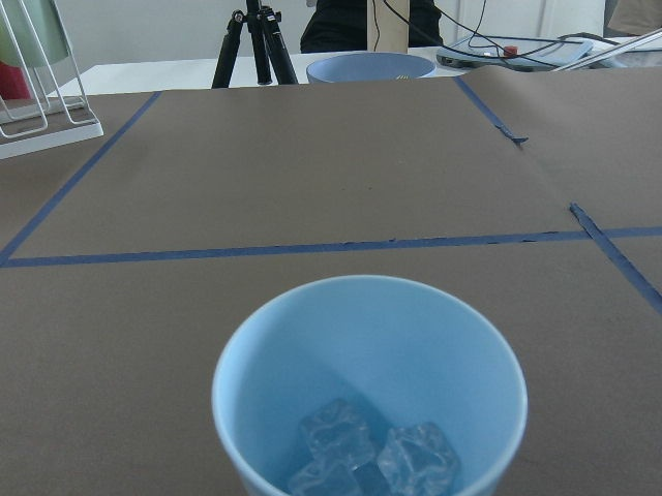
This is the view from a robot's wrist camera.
Which is farther from the spot the photo was taken from, the point at (150, 212) or the point at (399, 131)? Tell me briefly.
Answer: The point at (399, 131), it's more distant.
In terms of distance to the camera, which is greater: the point at (59, 150) or the point at (561, 322)? Tell me briefly.
Answer: My answer is the point at (59, 150).
Not the pixel distance, the real one: how far is the point at (561, 322) from the point at (59, 150)? Tell me briefly.
Answer: roughly 19.2 inches
How far into the scene is the point at (428, 475), counting from the camera? Tell me briefly.
Answer: 6.0 inches, roughly.
